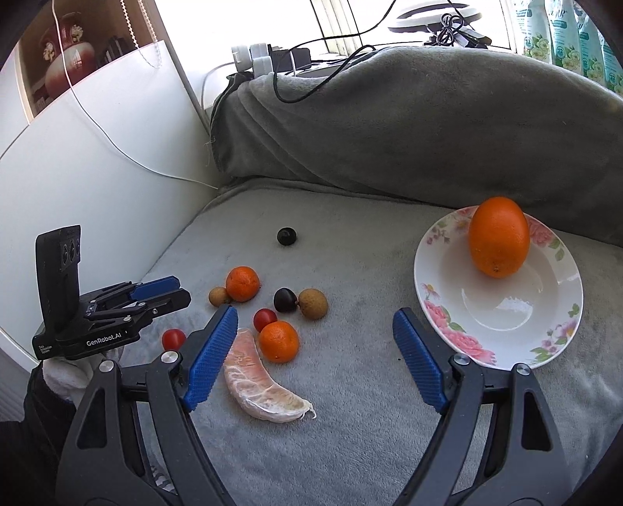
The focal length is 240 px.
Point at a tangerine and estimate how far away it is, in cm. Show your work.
Pixel: (243, 285)
Edges: (234, 268), (250, 299)
Size in the image = √((250 - 234)² + (299 - 268)²) = 35 px
Actual size ≈ 4.0 cm
Distance from the camera = focal length × actual size / size in the image = 240 × 4.0 / 35 = 27.4 cm
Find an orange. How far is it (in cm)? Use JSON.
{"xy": [498, 227], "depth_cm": 15.6}
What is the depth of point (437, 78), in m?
0.164
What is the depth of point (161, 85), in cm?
32.0
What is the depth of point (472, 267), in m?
0.197
